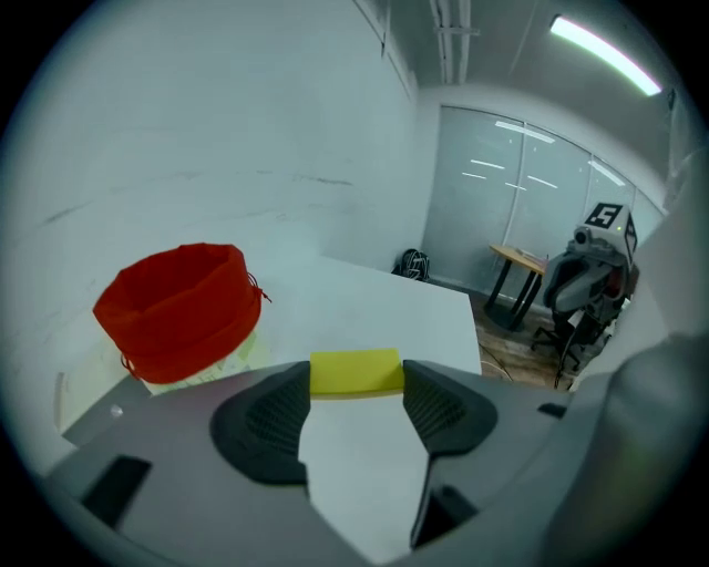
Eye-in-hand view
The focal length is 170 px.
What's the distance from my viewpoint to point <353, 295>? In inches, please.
17.7 in
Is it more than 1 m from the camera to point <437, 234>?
yes
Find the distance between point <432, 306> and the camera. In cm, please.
42.8 cm
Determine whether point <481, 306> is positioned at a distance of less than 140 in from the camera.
yes
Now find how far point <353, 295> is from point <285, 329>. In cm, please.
20.0 cm
